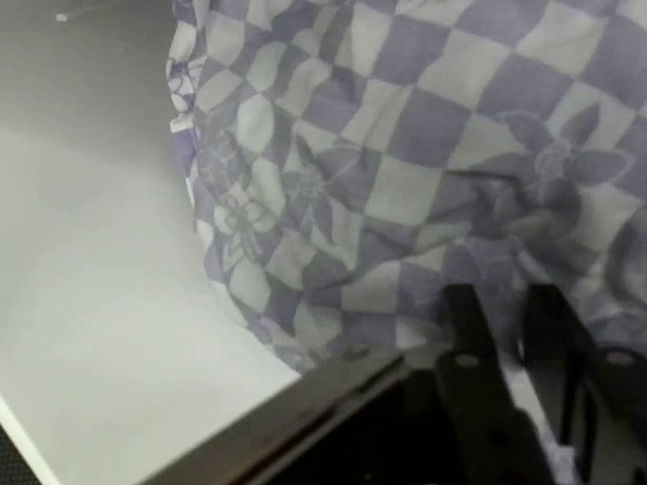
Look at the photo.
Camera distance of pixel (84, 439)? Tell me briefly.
I'd estimate 23.0 cm.
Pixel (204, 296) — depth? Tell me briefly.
It's roughly 27.6 cm from the lens.
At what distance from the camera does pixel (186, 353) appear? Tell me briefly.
I'd estimate 26.7 cm.
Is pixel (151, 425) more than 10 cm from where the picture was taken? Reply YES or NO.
YES
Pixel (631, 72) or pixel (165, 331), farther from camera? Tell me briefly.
Pixel (165, 331).
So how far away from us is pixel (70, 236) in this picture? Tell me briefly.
Looks like 23.6 cm.
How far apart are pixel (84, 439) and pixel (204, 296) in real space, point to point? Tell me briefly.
About 7.0 cm, straight-line.
